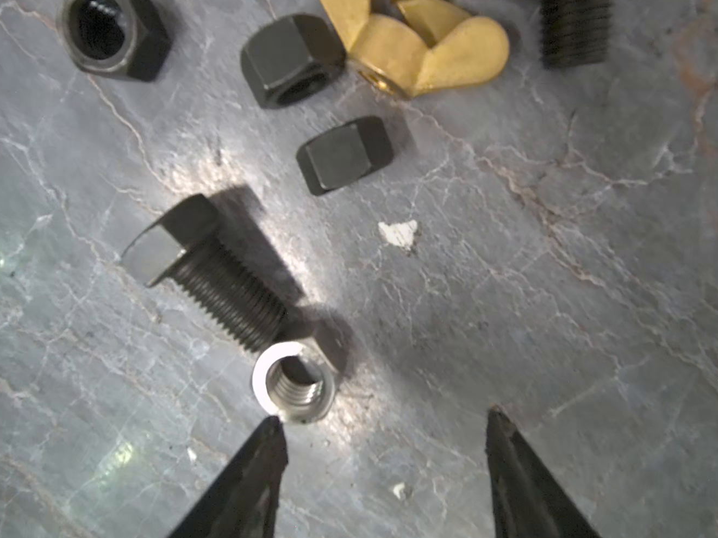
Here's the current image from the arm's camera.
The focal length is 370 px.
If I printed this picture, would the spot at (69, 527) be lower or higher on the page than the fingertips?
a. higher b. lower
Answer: b.
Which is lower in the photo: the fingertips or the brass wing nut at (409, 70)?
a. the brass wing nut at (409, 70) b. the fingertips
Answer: b.
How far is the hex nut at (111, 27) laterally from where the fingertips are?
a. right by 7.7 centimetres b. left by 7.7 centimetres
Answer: b.
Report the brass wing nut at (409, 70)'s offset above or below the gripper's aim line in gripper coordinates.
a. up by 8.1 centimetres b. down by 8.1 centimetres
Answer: a.
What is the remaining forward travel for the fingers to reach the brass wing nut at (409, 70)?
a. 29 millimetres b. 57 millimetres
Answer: a.
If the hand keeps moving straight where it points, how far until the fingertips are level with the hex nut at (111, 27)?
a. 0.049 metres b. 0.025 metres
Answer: a.
